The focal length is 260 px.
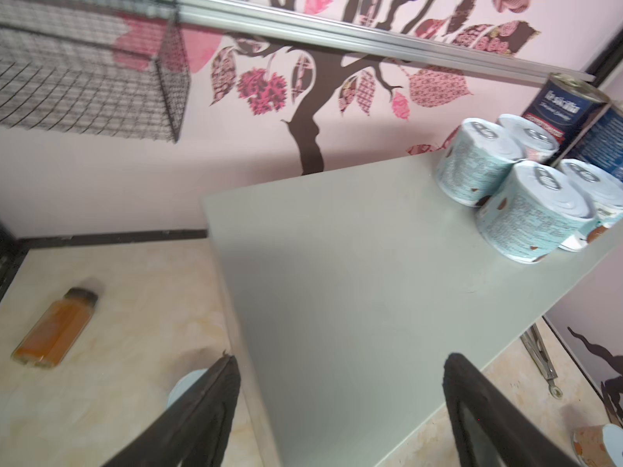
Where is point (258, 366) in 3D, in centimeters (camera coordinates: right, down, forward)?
(-2.9, 7.0, 15.5)

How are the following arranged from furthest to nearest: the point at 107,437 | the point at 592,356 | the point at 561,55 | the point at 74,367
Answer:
the point at 592,356
the point at 561,55
the point at 74,367
the point at 107,437

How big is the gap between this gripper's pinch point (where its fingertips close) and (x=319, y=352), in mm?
72

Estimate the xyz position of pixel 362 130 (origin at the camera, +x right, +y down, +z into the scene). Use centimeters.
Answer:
(11.5, -21.4, 56.2)

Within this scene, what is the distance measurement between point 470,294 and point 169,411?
8.50 inches

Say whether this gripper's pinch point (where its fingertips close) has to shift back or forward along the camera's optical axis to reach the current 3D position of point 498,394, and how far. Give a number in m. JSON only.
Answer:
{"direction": "back", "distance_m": 0.027}

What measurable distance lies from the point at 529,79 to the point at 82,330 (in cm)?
94.6

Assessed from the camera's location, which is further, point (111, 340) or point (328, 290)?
point (111, 340)

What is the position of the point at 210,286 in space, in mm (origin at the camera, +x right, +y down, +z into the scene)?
(-200, 98, 559)

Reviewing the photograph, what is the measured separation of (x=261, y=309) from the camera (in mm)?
176

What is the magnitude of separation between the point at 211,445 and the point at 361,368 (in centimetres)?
9.9

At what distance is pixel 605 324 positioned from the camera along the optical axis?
554 millimetres

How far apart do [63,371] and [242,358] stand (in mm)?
438

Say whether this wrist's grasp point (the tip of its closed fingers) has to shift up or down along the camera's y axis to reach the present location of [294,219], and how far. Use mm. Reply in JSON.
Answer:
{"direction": "up", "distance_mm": 59}

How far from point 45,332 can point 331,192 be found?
1.575 ft

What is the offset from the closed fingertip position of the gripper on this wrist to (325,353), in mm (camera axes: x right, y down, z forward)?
(0, 22, 69)

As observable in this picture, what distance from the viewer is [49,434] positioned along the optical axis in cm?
40.4

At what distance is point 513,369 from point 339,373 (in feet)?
1.961

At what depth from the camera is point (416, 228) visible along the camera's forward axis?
0.245m

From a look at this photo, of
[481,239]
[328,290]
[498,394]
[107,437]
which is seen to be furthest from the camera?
[107,437]

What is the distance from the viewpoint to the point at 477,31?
43.9 cm

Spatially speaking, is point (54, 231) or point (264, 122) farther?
point (54, 231)

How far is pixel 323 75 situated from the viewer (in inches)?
18.18

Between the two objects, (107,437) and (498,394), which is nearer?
(498,394)

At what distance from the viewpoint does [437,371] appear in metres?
0.166

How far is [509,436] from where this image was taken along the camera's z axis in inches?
2.29

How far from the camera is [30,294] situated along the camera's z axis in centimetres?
50.7
